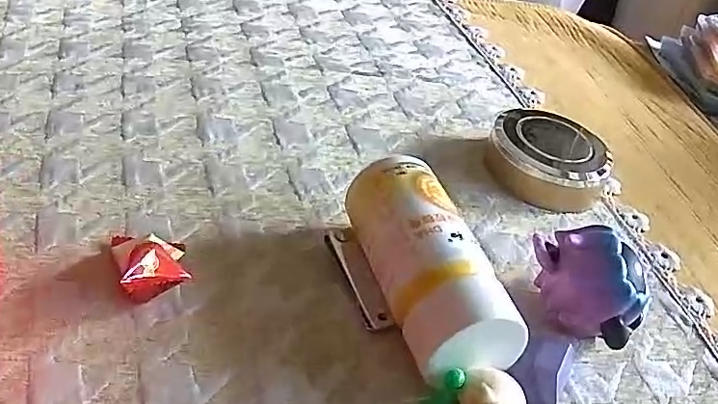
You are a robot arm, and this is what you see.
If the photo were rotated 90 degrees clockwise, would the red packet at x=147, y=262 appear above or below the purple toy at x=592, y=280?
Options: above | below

above

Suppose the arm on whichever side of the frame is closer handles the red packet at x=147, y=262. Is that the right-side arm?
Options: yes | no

no

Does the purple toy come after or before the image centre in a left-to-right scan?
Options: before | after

after

